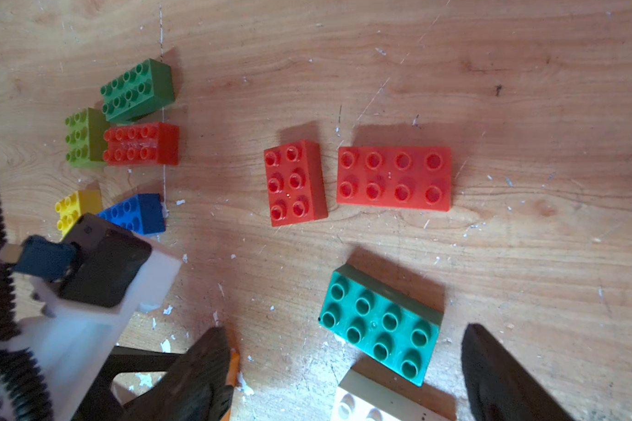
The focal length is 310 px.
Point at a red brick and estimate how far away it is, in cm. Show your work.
Location: (394, 179)
Edge pixels: (339, 178), (452, 179)
Span in pixels = √((452 − 339)² + (179 − 178)²) = 113 px
True span ≈ 6.3 cm
Distance from the camera = focal length × true span ÷ span in pixels = 310 × 6.3 ÷ 113 = 17.3 cm
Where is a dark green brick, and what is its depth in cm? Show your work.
Location: (380, 325)
Edge pixels: (326, 295), (432, 351)
Span in pixels = √((432 − 326)² + (351 − 295)²) = 120 px
True span ≈ 6.2 cm
Distance from the camera = focal length × true span ÷ span in pixels = 310 × 6.2 ÷ 120 = 16.0 cm
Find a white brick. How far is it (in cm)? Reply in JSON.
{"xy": [386, 418], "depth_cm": 16.4}
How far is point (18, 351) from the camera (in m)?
0.13
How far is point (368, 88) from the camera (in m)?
0.20
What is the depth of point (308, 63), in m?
0.22
